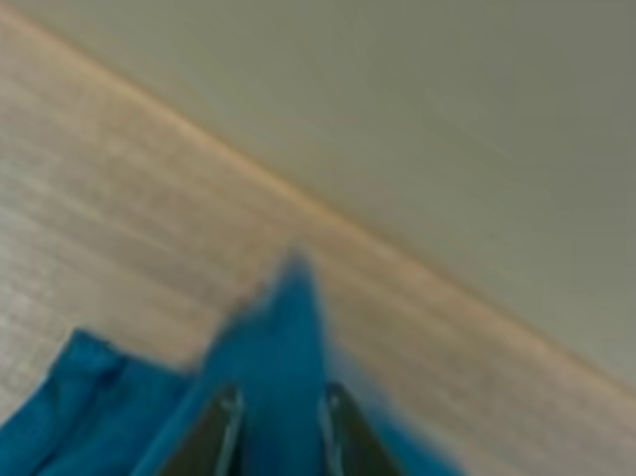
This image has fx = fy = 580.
### wrist camera vertical offset from the gripper's centerline to the cloth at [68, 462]
[cm]
11.7 centimeters down

### Project the fingertip-to-cloth vector onto the approach axis: how long is it, in cm?
roughly 8.7 centimeters

### The cloth left of the gripper? (yes/no)
yes

